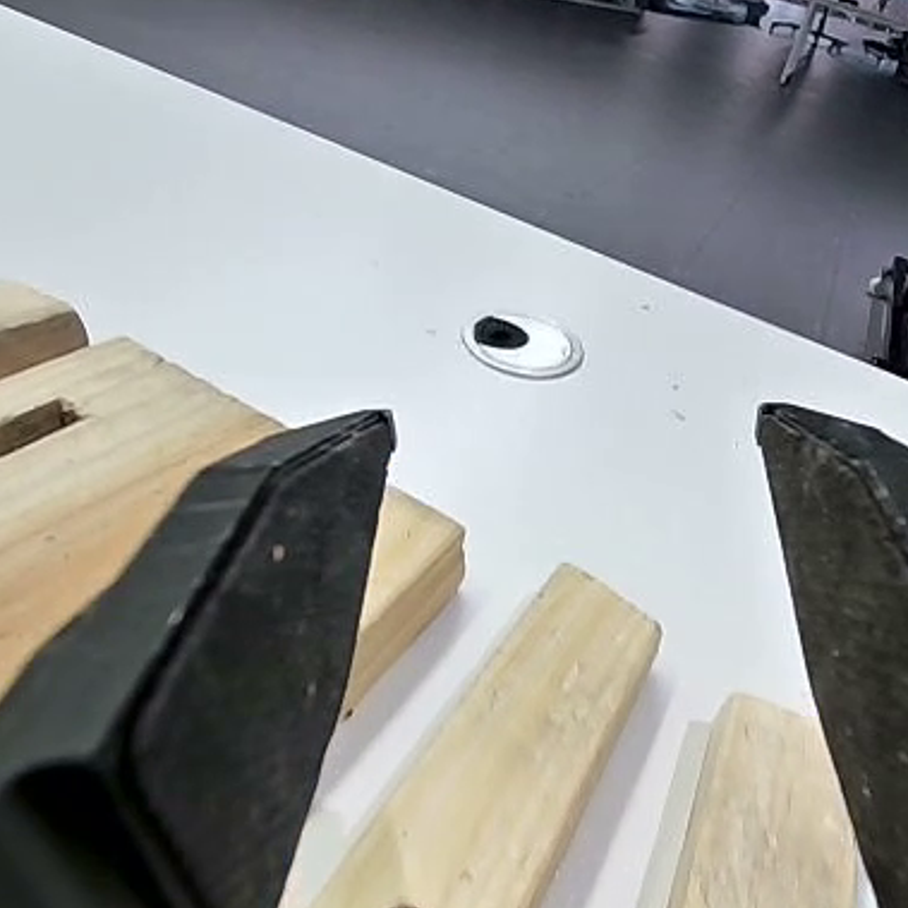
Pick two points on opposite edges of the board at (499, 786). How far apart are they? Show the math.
True size ≈ 3.6 cm
Endpoints: (432, 738), (568, 836)
Size in the image = √((568 − 432)² + (836 − 738)²) = 168 px
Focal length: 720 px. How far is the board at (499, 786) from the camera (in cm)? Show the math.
Depth = focal length × true size ÷ size in the image = 720 × 3.6 ÷ 168 = 15.4 cm
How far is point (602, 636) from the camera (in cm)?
19.7
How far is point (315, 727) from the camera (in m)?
0.077
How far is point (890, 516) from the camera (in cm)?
6.8
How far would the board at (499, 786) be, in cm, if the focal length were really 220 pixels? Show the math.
Depth = focal length × true size ÷ size in the image = 220 × 3.6 ÷ 168 = 4.7 cm
